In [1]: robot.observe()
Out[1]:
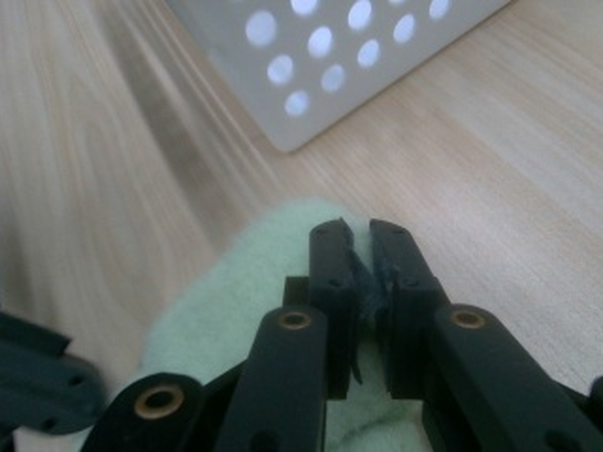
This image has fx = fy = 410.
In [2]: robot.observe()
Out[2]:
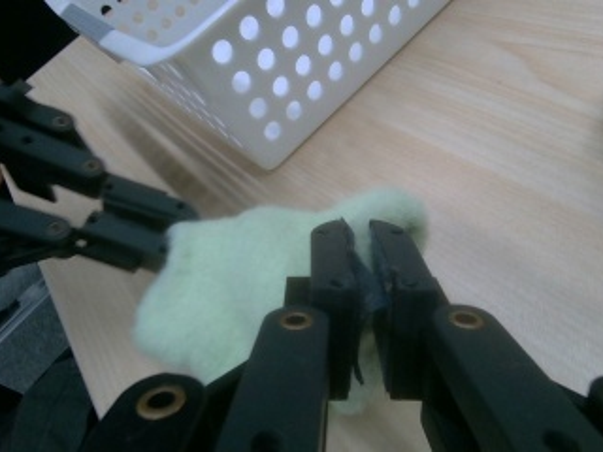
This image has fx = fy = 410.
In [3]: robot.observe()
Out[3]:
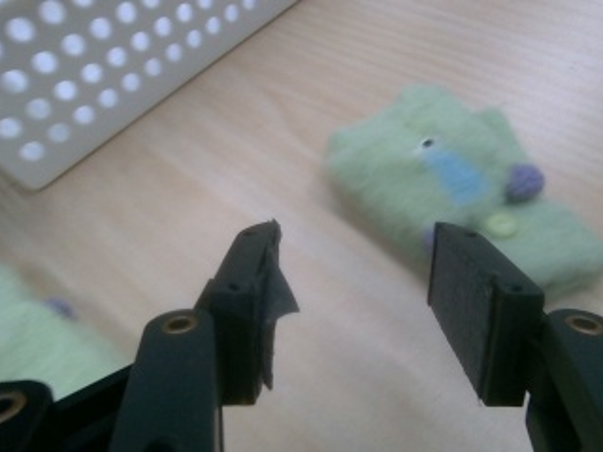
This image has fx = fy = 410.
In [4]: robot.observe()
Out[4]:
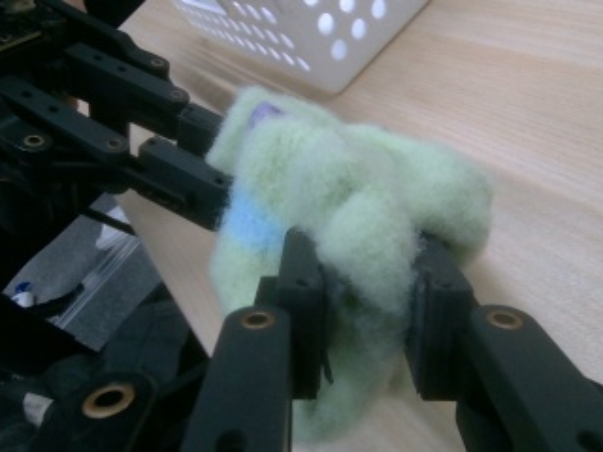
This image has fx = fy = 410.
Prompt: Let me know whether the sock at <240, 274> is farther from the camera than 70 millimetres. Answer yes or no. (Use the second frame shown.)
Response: Yes.

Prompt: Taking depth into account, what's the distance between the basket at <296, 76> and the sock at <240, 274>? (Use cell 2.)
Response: 105 millimetres.

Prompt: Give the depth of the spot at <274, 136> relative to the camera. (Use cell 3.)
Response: 218 millimetres.

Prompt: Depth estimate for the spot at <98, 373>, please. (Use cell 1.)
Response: 147 millimetres.

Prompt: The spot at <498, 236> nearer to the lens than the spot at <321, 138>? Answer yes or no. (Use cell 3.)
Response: Yes.

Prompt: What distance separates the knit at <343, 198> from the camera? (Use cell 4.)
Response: 85 millimetres.

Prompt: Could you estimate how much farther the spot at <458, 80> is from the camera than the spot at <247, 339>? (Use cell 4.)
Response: 123 millimetres.

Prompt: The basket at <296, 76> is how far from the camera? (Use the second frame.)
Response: 191 millimetres.

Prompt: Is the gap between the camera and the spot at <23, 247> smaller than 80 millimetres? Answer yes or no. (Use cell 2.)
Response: No.

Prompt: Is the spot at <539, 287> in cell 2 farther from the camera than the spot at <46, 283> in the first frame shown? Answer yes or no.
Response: No.

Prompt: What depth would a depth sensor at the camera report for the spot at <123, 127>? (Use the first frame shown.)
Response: 205 millimetres.

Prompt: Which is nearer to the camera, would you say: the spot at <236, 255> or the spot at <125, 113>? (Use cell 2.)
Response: The spot at <236, 255>.

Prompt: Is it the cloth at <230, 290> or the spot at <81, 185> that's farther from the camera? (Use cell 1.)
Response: The spot at <81, 185>.

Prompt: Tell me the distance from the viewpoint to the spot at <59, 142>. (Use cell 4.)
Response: 136 millimetres.

